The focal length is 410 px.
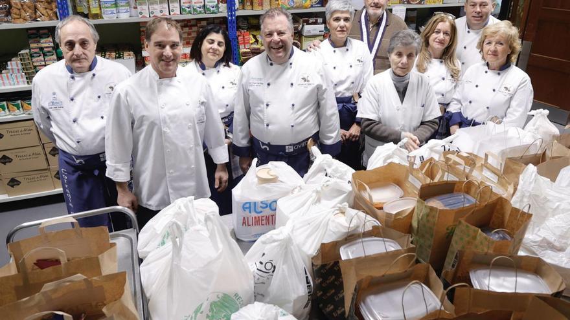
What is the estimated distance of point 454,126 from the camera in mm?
2809

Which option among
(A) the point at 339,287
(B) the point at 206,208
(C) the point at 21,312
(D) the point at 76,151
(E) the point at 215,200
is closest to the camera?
(C) the point at 21,312

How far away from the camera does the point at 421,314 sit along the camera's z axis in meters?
1.08

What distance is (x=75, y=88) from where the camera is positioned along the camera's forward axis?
7.75ft

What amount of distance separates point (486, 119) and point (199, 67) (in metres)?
1.93

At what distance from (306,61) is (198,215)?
1.36 meters

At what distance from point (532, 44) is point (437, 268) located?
17.4 ft

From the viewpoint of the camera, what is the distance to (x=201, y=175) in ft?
7.59

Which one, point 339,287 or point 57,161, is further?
point 57,161

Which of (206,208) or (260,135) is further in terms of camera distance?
(260,135)

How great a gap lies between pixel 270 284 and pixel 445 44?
93.0 inches

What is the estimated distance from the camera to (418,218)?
4.40ft

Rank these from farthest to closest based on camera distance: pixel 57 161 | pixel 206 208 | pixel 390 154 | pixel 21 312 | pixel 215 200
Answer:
pixel 57 161
pixel 215 200
pixel 390 154
pixel 206 208
pixel 21 312

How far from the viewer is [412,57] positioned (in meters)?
2.40

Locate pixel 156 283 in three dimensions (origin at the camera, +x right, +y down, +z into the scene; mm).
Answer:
(-390, 375, 1249)

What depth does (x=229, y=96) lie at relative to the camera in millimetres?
2824

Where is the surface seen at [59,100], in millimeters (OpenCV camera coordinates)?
(-1298, -343, 2367)

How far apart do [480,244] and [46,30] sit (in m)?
3.59

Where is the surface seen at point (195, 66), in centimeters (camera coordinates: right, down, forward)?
(-62, -64, 283)

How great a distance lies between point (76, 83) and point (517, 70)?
8.84 feet

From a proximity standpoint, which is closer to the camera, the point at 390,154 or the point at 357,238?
the point at 357,238

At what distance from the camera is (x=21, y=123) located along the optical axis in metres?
3.41

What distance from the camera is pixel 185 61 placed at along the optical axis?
12.1 ft
